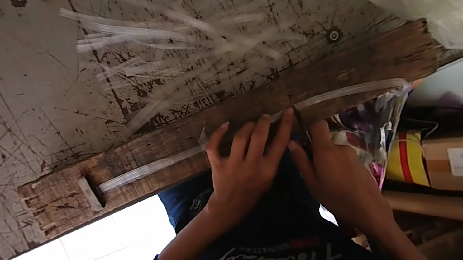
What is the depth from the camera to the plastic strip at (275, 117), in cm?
26.2
